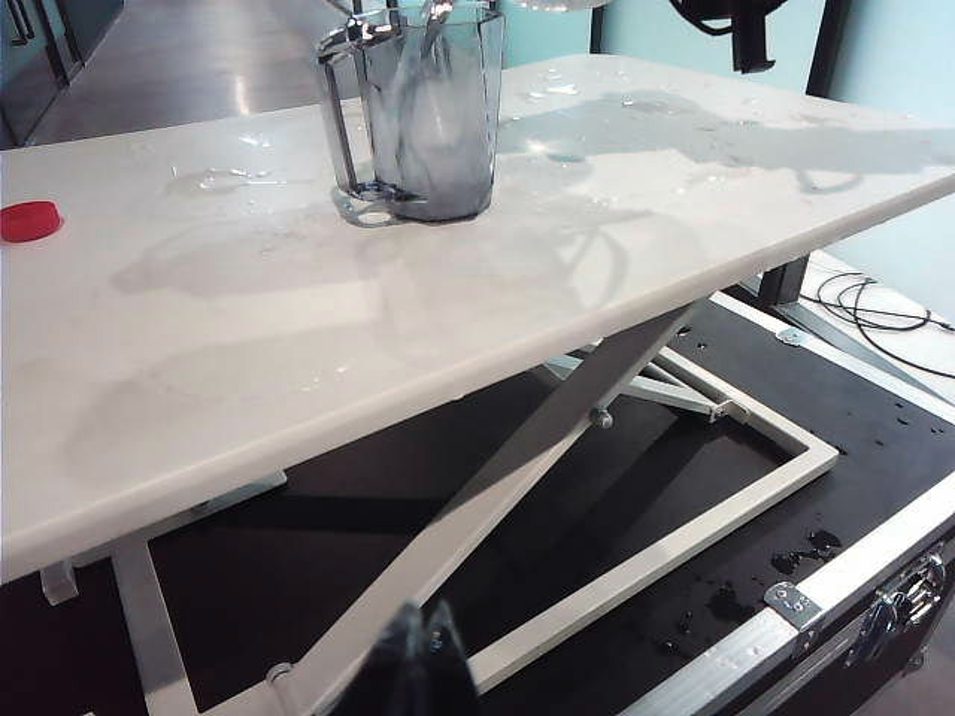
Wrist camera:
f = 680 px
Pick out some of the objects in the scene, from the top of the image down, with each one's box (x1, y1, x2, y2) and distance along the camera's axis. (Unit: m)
clear plastic pitcher: [318, 1, 504, 221]; 0.351 m
red bottle cap: [0, 201, 63, 243]; 0.384 m
black cable: [800, 271, 955, 379]; 1.667 m

